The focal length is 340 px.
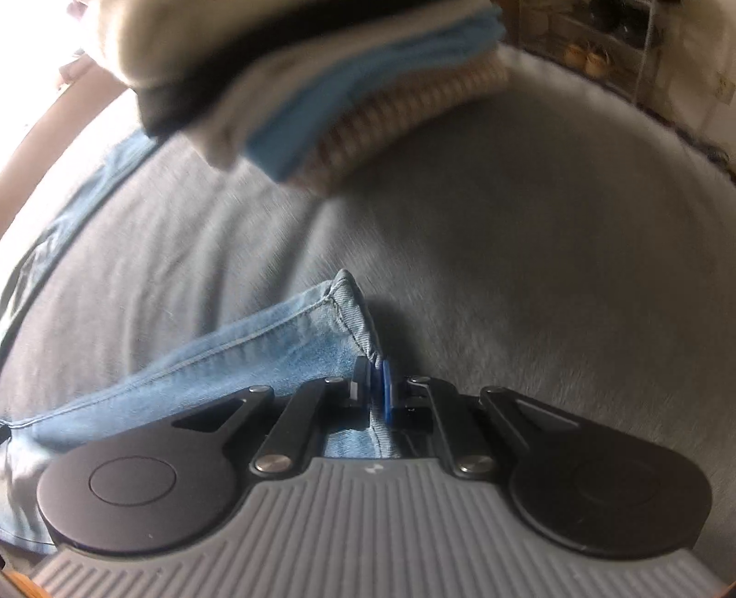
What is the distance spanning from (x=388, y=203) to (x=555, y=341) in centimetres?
12.9

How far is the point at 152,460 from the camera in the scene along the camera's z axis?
0.052 m

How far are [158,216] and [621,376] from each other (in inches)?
14.67

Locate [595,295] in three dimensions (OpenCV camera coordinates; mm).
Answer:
(119, 3, 158)

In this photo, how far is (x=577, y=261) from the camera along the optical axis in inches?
6.67

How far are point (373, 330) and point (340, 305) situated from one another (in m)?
0.020

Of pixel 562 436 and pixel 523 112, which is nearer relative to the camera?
pixel 562 436

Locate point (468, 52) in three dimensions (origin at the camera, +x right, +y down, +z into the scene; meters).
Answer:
(0.067, -0.169, 0.194)

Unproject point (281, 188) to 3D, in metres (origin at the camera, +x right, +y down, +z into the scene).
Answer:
(-0.068, -0.076, 0.242)

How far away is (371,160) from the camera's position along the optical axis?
234 mm

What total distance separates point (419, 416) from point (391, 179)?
17.0cm

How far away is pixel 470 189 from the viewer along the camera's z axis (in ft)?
0.675

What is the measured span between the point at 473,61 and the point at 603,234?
0.504ft

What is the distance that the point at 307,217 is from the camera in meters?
0.222

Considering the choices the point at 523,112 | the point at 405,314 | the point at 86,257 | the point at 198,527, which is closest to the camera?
the point at 198,527

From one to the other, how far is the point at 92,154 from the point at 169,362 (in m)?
0.578

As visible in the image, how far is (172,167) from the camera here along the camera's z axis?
308 mm

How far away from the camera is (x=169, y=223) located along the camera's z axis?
262mm

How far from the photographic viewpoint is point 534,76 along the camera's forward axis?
25.9cm

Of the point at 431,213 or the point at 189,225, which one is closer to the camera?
the point at 431,213

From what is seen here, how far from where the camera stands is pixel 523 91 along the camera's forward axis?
24.7cm

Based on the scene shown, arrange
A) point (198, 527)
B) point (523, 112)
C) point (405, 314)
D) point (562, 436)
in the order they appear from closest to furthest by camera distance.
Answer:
1. point (198, 527)
2. point (562, 436)
3. point (405, 314)
4. point (523, 112)

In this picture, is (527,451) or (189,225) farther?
(189,225)
